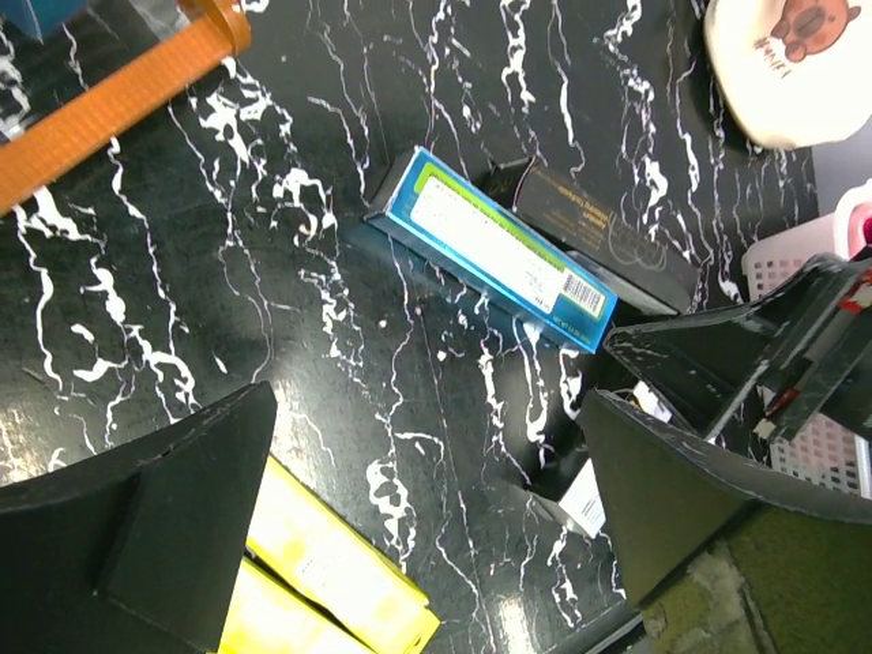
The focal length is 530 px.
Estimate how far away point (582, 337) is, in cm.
37.9
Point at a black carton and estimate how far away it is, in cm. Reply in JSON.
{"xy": [649, 275], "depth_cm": 39.5}
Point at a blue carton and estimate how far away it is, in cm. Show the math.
Position in the image: (428, 207)
Edge pixels: (474, 287), (518, 221)
Span in the image = √((518 - 474)² + (287 - 221)²) = 79 px
Physical span ≈ 5.1 cm
Distance = focal length × physical span / span in the image = 530 × 5.1 / 79 = 34.2 cm
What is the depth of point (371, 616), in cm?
31.6
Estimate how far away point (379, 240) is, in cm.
34.8
